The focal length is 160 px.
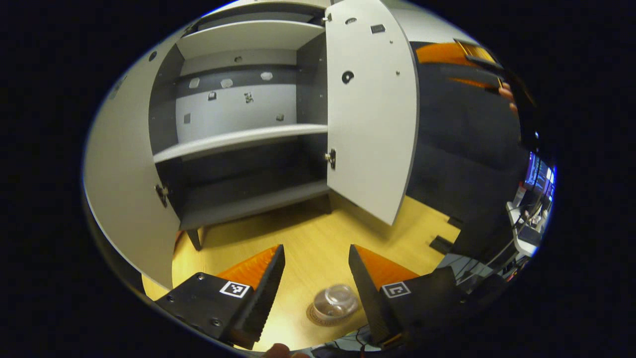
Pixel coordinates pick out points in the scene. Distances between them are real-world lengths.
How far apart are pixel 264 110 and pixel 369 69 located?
0.46 meters

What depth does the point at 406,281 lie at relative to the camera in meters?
0.07

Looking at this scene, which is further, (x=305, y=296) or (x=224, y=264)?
(x=224, y=264)

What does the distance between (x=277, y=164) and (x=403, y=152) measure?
47.2 centimetres

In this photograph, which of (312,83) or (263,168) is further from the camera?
(263,168)

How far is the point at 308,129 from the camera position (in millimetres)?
366

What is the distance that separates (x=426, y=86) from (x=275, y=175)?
0.99m

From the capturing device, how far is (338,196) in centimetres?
55.0

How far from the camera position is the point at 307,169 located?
53.8cm

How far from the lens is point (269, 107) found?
1.813ft

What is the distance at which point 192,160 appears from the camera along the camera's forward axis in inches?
16.65

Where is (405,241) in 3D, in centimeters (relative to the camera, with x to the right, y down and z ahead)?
(23.2, 17.9, 34.8)

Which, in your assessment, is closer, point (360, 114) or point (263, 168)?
point (360, 114)

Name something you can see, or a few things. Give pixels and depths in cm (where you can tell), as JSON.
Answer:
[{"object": "round coaster", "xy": [317, 319]}, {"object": "cabinet", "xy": [238, 139], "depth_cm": 29.2}]

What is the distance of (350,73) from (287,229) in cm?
46.8

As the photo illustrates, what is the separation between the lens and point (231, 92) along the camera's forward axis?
1.468 feet

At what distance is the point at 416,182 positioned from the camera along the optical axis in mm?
916

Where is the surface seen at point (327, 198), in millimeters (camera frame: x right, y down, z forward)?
(28, 56, 461)
